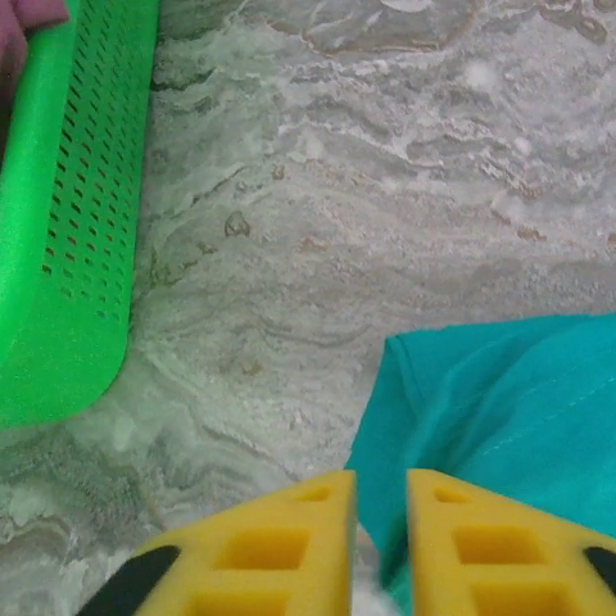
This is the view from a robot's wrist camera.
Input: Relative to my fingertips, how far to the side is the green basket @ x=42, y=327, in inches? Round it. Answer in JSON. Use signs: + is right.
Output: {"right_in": -5}
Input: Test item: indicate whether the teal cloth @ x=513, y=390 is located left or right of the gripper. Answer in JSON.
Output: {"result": "right"}
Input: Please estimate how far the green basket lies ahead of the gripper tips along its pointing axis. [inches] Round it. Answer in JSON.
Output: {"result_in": 3}
